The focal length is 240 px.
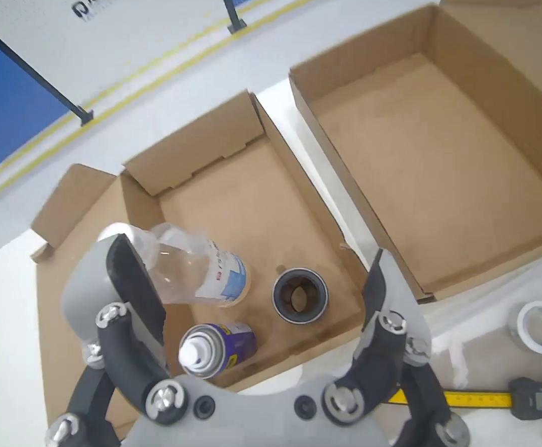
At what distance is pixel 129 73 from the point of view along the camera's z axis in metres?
1.935

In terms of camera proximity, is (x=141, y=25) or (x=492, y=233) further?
(x=141, y=25)

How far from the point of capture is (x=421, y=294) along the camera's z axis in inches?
8.03

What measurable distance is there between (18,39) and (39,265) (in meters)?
2.121

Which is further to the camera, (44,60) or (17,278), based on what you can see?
(44,60)

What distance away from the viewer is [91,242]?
0.333 metres

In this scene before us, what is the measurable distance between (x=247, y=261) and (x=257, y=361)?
119mm

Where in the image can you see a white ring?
(538, 325)

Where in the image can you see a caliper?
(536,401)

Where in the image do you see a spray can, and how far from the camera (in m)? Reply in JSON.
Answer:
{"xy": [216, 345], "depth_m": 0.189}

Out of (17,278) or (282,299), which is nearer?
(282,299)

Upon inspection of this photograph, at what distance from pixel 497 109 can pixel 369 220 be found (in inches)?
8.57

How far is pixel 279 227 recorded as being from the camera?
319mm

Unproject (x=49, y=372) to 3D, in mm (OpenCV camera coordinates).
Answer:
(-333, 222, 308)

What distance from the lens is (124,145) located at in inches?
67.89

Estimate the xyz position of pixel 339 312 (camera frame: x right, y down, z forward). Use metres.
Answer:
(0.076, 0.098, 0.266)

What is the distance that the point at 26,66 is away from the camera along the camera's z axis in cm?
155.4

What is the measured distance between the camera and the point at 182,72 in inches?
73.42

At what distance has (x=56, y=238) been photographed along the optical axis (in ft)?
1.208

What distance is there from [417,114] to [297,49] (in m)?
1.665

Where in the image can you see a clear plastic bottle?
[189, 268]
